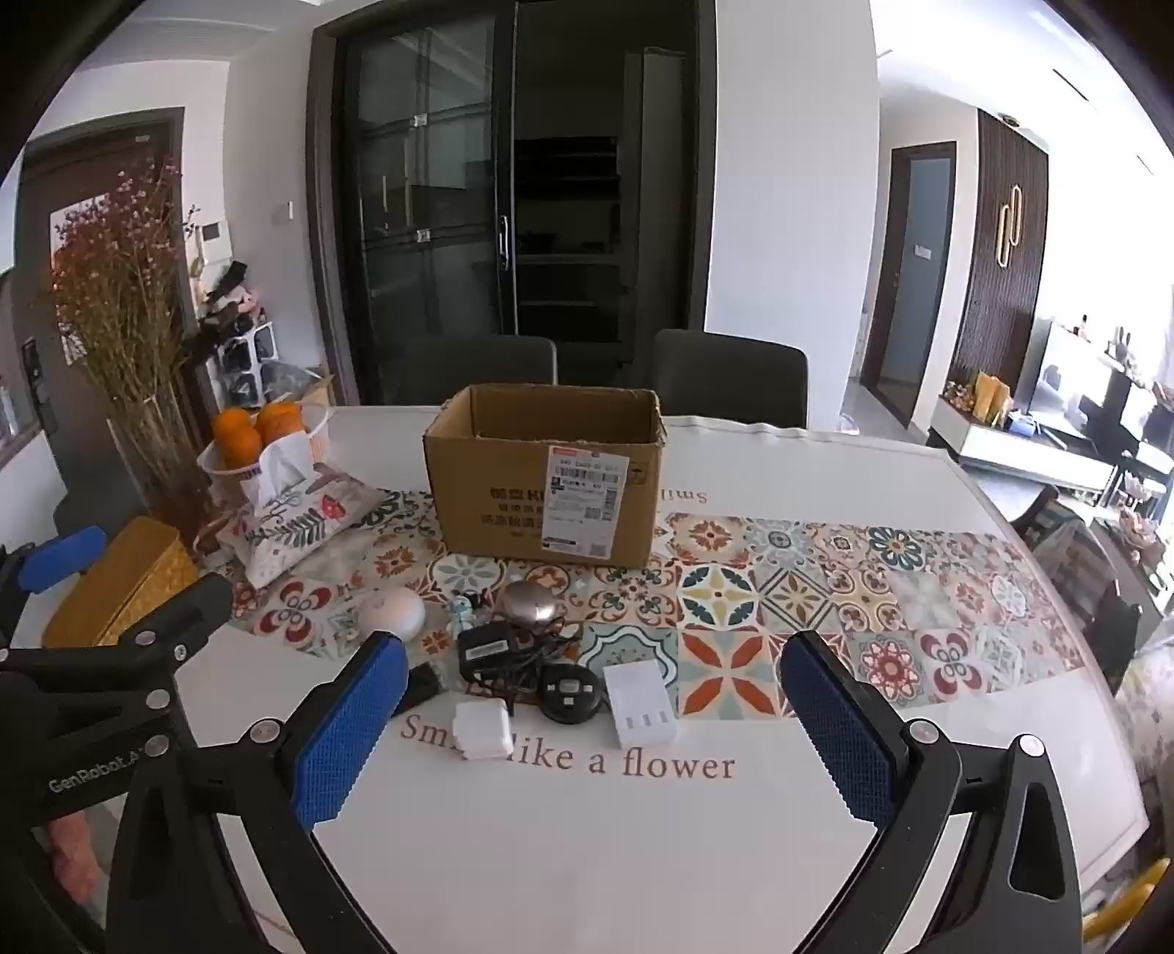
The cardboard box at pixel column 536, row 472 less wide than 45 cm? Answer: yes
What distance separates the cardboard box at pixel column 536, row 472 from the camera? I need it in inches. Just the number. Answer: 16.9
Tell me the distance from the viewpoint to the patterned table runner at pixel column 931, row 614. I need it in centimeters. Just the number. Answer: 42.4
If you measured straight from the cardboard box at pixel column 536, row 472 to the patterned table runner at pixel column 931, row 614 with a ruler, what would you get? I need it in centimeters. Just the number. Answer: 49.2
